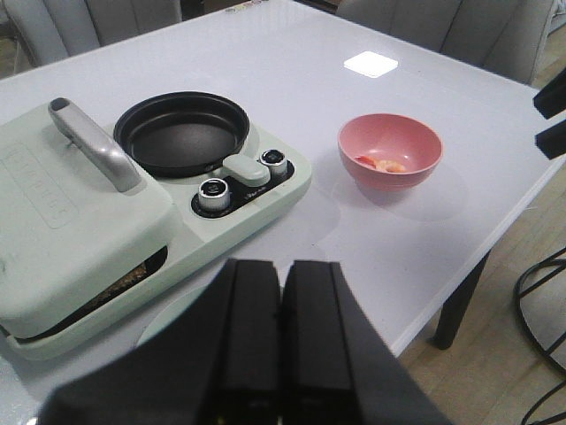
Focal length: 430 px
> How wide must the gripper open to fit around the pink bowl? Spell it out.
thirteen centimetres
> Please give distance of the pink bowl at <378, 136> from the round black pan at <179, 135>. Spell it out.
twenty-eight centimetres
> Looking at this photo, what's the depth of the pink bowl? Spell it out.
sixty-two centimetres
